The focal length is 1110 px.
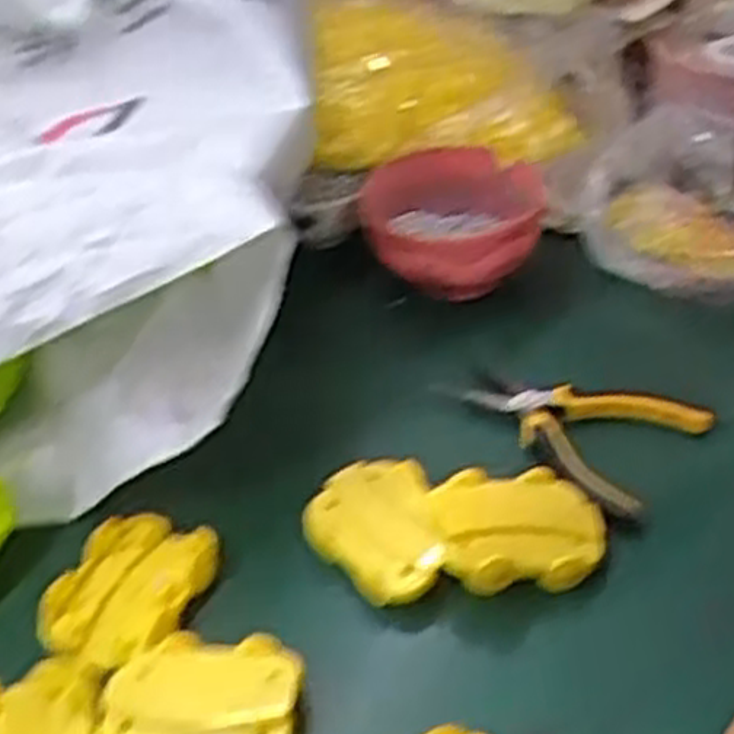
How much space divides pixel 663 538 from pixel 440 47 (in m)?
0.438

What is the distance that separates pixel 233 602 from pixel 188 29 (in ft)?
1.104

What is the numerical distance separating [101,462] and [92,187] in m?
0.147

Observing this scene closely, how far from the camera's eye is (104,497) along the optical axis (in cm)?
60.3

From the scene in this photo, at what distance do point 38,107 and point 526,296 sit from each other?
0.336 meters

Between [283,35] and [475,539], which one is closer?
[475,539]

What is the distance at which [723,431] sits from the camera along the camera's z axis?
62.2 centimetres

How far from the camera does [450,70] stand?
0.820m

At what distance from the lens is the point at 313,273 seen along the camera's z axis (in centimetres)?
77.3

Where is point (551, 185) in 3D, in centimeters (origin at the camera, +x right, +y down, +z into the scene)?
(13.6, -13.3, 80.4)

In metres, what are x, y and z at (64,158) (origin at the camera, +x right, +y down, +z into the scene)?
(-0.154, -0.107, 0.574)

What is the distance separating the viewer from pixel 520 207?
79.8cm

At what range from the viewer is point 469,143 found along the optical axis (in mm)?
814

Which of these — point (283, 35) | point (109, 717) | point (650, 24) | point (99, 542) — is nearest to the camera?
point (109, 717)

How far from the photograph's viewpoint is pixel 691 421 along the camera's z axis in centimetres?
62.9

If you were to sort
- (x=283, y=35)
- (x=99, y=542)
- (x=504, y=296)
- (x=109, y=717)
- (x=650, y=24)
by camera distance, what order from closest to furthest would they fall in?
(x=109, y=717) → (x=99, y=542) → (x=283, y=35) → (x=504, y=296) → (x=650, y=24)

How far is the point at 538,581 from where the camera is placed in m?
0.549

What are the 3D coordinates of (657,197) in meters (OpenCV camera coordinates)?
(0.208, -0.121, 0.777)

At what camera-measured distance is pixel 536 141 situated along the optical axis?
833mm

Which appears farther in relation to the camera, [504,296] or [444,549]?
[504,296]

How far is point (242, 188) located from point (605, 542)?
0.834 feet

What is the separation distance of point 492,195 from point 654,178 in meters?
0.123

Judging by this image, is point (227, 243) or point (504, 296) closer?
point (227, 243)
